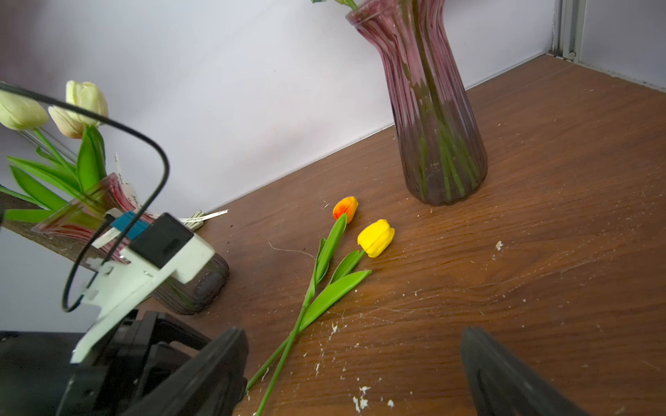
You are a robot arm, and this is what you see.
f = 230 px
- would 4 in of forward travel leave the gripper short of the cream tulip at (84, 96)
- Yes.
- what correction lines the end effector up with the cream tulip at (84, 96)? horizontal and vertical
- Left: 11.9 in; up: 3.0 in.
- What about the yellow tulip at (375, 237), within 3.1 in of the jaw tips?
- No.
